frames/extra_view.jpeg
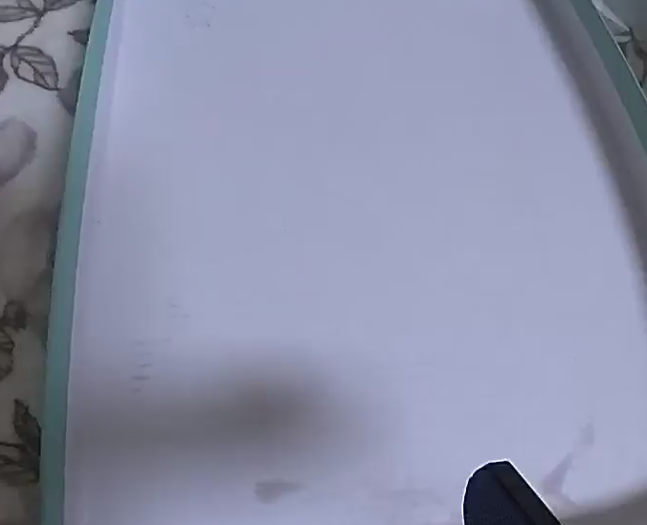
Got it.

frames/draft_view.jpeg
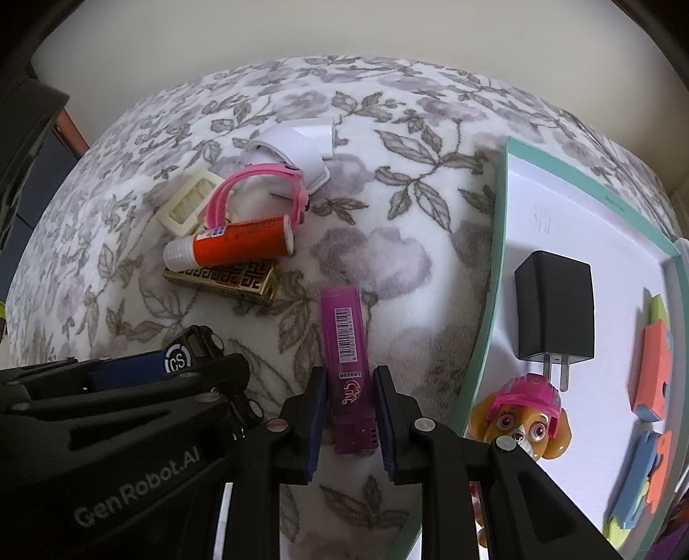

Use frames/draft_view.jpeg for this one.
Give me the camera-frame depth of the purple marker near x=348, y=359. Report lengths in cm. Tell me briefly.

The depth of the purple marker near x=348, y=359 is 11.6cm.

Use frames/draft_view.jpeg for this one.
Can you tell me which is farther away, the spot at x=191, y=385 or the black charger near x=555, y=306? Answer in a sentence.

Of the spot at x=191, y=385 and the black charger near x=555, y=306, the one sitting further away is the black charger near x=555, y=306.

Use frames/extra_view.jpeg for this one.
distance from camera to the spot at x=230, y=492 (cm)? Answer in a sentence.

The spot at x=230, y=492 has a depth from the camera of 16.9cm.

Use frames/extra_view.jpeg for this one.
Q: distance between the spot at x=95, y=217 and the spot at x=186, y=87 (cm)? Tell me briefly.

Straight-line distance, the spot at x=95, y=217 to the spot at x=186, y=87: 7.2cm.

